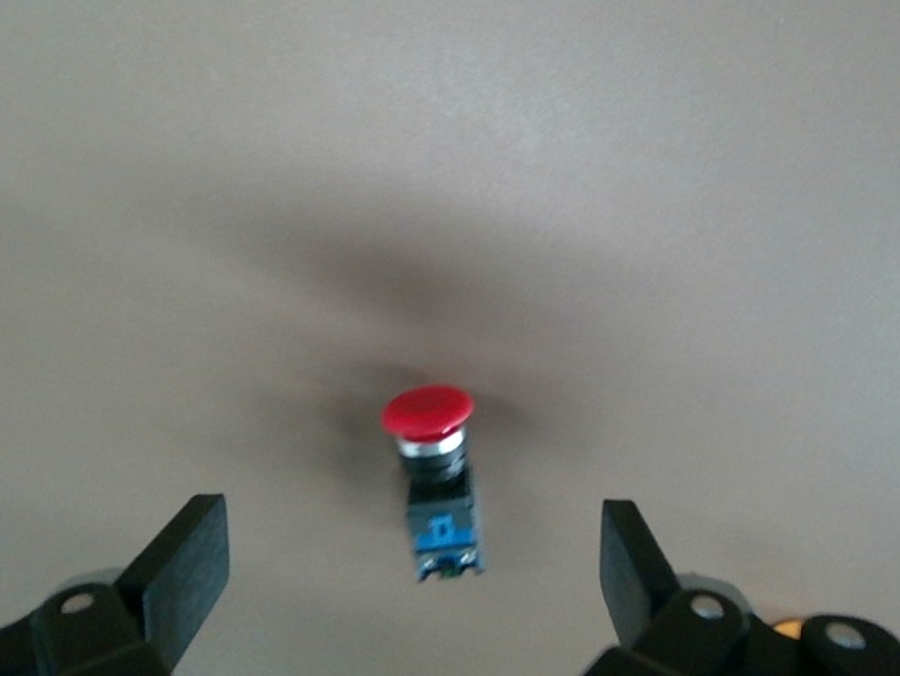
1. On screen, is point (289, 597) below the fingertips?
Yes.
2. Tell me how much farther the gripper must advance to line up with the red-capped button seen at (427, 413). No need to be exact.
10 cm.
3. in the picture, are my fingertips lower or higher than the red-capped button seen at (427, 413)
Lower.
